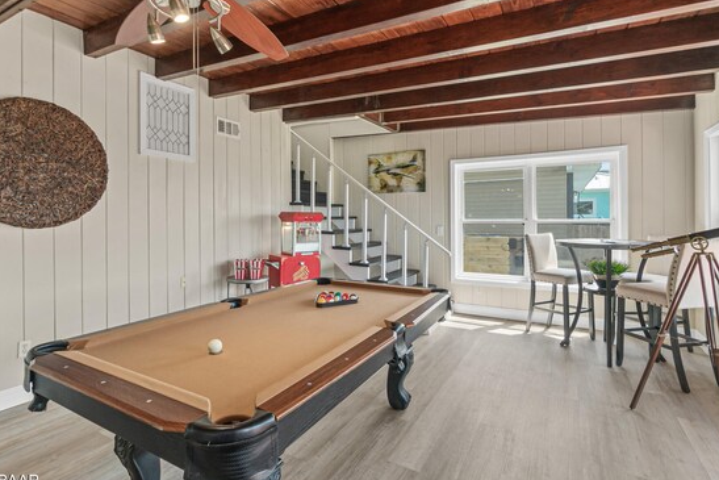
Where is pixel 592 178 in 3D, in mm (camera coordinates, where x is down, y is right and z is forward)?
(-770, 2867, 4577)

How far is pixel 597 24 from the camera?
7.31 ft

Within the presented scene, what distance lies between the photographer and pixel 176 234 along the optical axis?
346cm

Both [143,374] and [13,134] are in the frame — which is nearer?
[143,374]

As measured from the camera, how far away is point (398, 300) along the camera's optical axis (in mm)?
2557

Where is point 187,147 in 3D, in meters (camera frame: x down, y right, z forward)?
(-0.89, -1.67, 3.50)

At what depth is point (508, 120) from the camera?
463 centimetres

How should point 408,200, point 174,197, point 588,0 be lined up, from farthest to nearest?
1. point 408,200
2. point 174,197
3. point 588,0

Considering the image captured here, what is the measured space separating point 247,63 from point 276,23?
0.85m

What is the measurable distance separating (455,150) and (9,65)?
4.58 m

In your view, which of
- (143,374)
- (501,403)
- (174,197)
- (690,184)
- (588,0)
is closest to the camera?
(143,374)

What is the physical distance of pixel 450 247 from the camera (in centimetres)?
525

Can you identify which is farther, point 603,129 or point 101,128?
point 603,129

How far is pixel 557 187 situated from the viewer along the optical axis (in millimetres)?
4751

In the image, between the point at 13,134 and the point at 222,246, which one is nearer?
the point at 13,134

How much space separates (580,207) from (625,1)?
2942 mm

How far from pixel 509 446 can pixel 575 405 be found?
799mm

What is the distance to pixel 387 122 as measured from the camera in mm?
5004

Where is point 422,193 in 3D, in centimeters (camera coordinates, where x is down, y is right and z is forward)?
(-68, 91, 537)

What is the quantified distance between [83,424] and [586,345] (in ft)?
14.3

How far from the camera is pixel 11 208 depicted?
7.87 ft

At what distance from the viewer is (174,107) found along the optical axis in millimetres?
3399

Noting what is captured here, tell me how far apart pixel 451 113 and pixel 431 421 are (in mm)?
3390
